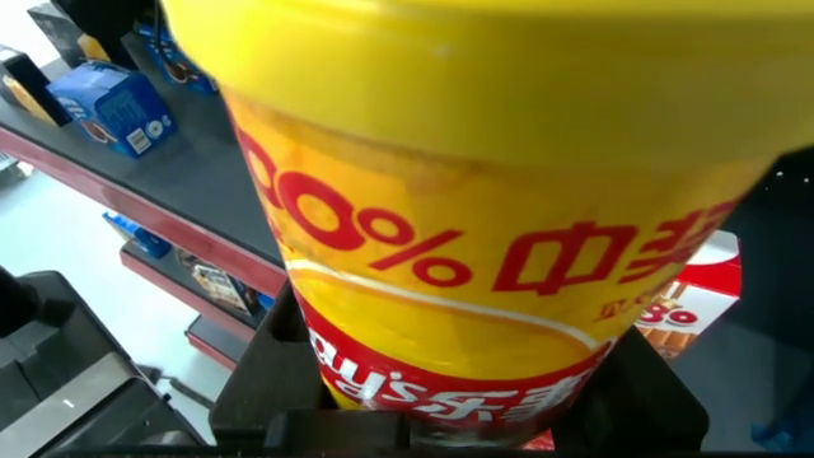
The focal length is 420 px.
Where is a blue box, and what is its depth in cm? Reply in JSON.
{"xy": [108, 97], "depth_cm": 53.7}
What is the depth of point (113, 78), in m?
0.552
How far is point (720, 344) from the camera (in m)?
0.340
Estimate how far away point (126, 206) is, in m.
0.575
